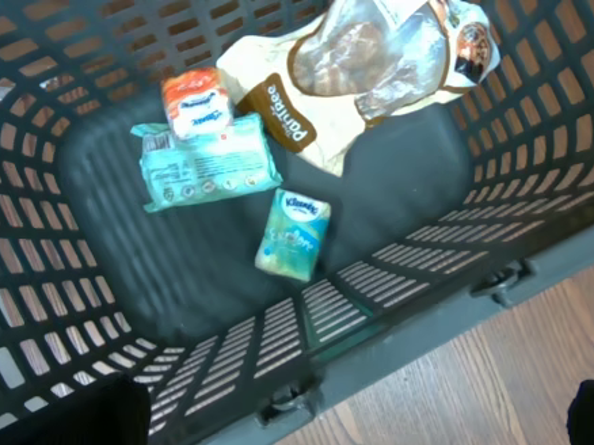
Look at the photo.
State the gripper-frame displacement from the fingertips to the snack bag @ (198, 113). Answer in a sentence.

Your fingertips get to the snack bag @ (198, 113) if you move the hand 4.9 inches to the left, 0.4 inches up and 11.7 inches forward.

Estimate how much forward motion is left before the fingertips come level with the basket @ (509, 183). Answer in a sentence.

Looking down the gripper's axis, the fingertips are behind the basket by 11.0 inches.

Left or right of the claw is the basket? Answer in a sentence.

The lateral correction needed for the basket is to the right.

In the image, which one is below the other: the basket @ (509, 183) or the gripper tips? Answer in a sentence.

The gripper tips appear below the basket @ (509, 183) in the image.

